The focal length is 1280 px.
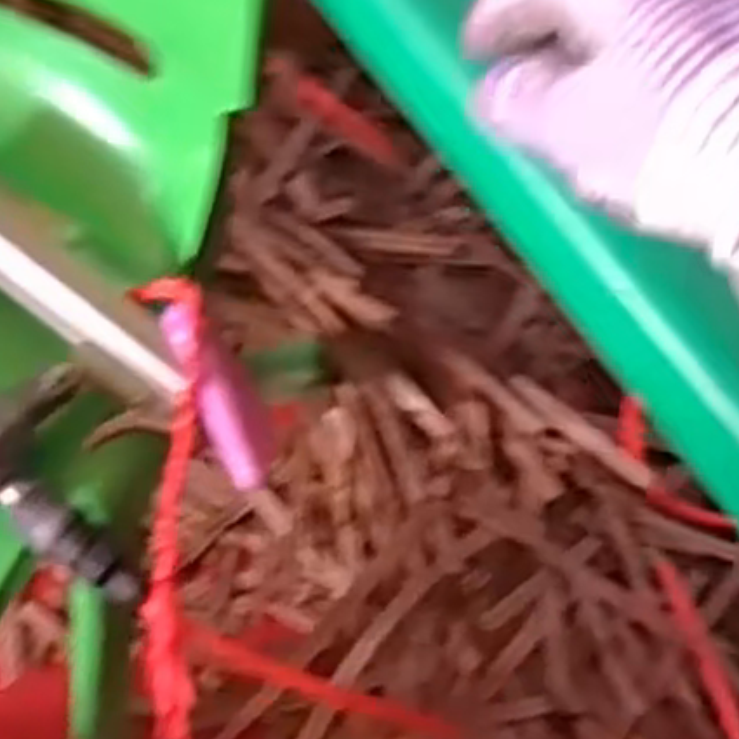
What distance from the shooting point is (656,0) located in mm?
320

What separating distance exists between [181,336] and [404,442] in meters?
0.311

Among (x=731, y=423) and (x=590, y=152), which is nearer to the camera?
(x=590, y=152)

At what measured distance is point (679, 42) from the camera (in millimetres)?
312

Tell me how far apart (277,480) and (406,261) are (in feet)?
0.616

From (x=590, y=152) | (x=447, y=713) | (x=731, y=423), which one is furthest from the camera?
(x=447, y=713)

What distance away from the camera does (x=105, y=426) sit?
0.577 meters

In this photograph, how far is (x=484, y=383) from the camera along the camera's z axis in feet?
2.886

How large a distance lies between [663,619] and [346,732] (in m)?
0.221

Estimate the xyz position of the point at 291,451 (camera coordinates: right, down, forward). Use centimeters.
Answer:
(-5.7, 5.9, 92.6)

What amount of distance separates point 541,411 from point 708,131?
0.580 m

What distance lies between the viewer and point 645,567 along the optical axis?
0.863m

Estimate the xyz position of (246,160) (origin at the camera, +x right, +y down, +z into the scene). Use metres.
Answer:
(-0.091, -0.151, 0.945)

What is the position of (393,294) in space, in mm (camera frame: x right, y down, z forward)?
(16, -53, 944)

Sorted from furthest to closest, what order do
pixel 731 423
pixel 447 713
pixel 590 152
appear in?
pixel 447 713
pixel 731 423
pixel 590 152

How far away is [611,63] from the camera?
32.4 centimetres

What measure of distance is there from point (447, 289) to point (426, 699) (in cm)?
30.1

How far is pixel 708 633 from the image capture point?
85.6 centimetres

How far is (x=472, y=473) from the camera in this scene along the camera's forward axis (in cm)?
83.3

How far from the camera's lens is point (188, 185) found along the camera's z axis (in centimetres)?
62.0

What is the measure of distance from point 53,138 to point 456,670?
1.344ft

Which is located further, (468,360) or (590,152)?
(468,360)

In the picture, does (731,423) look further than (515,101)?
Yes
